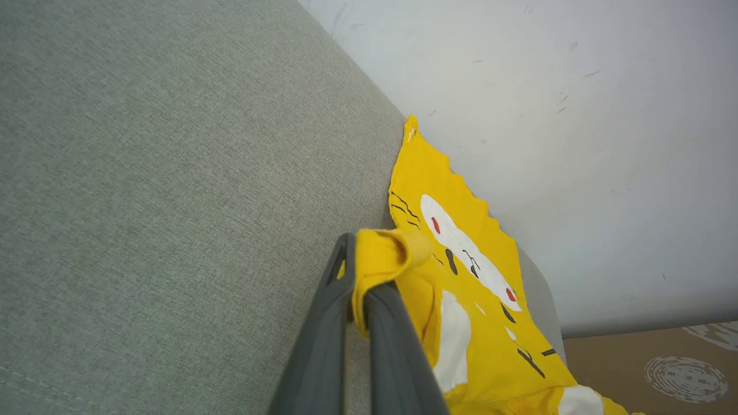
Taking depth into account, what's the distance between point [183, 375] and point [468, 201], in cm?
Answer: Approx. 45.0 centimeters
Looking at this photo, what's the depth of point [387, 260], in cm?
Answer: Approx. 8.7 centimeters
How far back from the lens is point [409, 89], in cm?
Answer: Approx. 60.8 centimeters
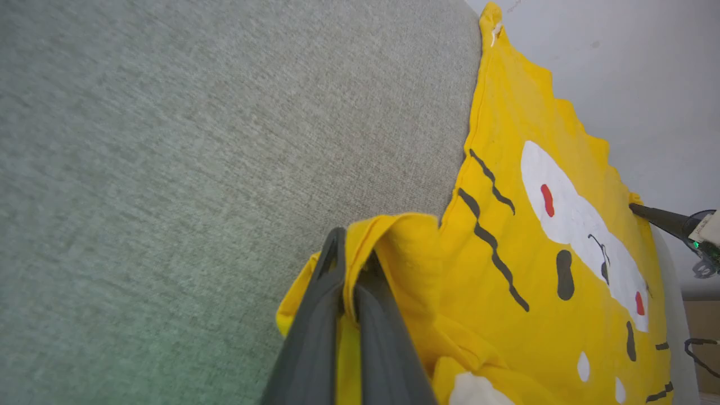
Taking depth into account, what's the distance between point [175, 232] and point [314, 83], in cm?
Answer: Approx. 8.4 centimeters
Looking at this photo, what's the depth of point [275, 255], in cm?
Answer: Approx. 10.3 centimeters
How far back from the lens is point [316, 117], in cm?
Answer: Approx. 12.4 centimeters
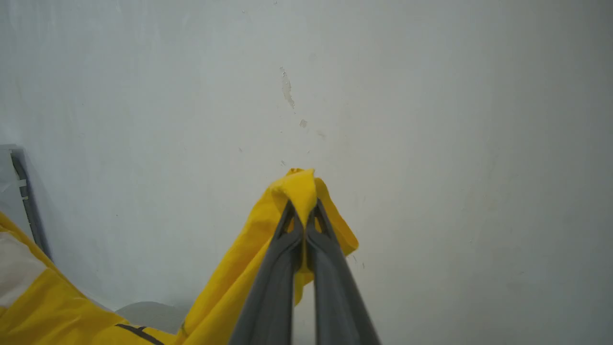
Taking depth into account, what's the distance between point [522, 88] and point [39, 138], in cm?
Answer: Approx. 180.3 centimeters
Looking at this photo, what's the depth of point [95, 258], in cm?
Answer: Approx. 103.3 centimeters
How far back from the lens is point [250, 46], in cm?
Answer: Approx. 53.6 centimeters
